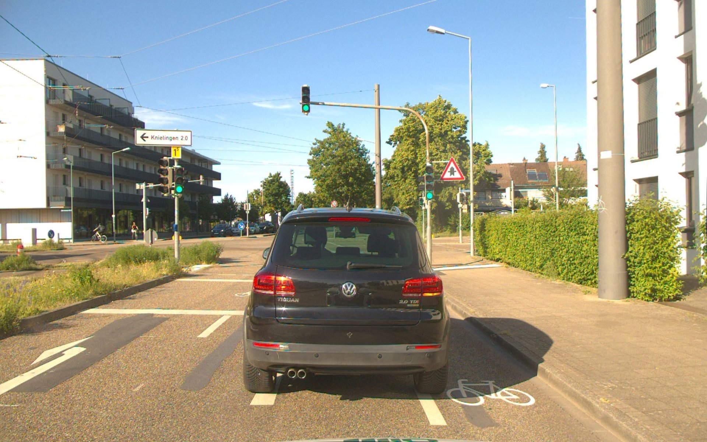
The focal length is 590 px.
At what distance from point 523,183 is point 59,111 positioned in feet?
169

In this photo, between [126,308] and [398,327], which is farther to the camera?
[126,308]

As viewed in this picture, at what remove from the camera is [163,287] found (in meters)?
13.8

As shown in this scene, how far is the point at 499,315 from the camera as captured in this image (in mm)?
9364

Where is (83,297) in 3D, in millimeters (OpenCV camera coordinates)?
(-4907, 1352, 10576)

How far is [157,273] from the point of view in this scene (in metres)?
15.2

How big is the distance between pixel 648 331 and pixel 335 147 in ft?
202

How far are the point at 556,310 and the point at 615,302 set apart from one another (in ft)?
4.63

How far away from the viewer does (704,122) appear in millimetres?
14332

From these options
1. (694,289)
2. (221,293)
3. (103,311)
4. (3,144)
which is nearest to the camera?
(103,311)

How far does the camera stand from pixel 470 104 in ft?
77.7

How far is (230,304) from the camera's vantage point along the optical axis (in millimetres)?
11100

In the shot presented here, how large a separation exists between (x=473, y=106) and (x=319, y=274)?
2015 cm

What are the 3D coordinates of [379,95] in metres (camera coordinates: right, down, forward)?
(1.80, -10.17, 51.96)

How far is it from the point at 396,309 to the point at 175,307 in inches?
274

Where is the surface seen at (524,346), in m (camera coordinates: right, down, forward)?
(1.94, 1.44, 7.01)

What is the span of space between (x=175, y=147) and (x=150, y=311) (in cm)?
1024

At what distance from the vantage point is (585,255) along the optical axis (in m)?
12.9

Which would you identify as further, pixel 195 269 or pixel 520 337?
pixel 195 269

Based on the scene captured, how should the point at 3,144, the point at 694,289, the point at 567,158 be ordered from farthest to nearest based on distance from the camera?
the point at 567,158, the point at 3,144, the point at 694,289

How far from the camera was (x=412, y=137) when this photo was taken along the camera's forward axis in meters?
53.6

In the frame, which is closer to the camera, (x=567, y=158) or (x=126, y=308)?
(x=126, y=308)

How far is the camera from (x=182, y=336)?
799 centimetres
